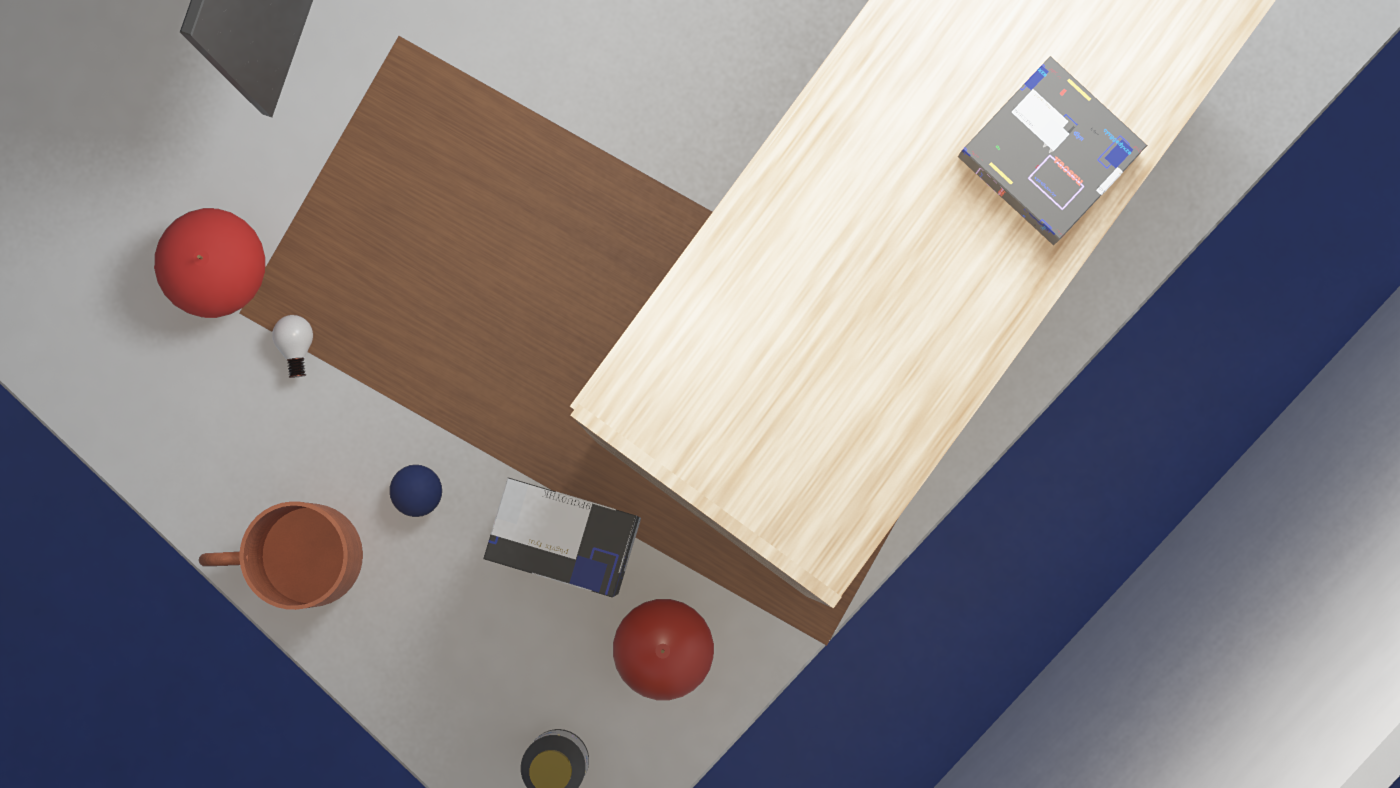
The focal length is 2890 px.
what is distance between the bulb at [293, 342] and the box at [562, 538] 0.9 feet
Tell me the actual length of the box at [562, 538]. 0.3 feet
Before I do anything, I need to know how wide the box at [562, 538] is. 0.2 feet
